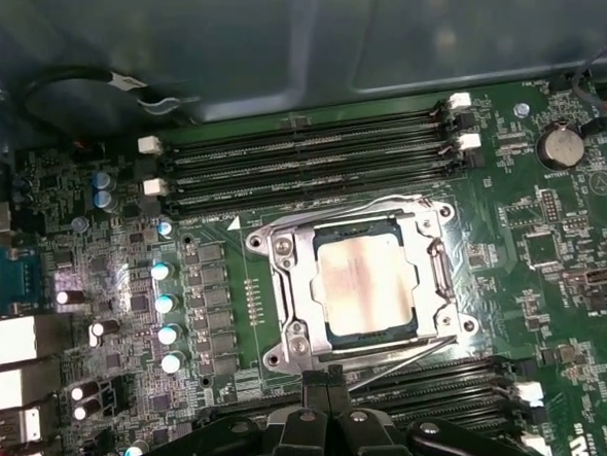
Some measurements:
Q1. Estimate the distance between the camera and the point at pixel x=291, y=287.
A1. 19.0 cm

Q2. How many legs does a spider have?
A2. Eight

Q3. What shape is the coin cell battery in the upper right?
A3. Round

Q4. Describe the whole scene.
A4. A green circuit board sits inside a grey metal case, with a shiny processor held in a metal frame near the middle. Long dark memory slots run above and below the processor, and small components are spread across the board. The tip of a black gripper reaches in from the bottom of the view.

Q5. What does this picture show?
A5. It shows a green computer motherboard seen from above, with a processor in its socket and a dark gripper at the bottom edge.

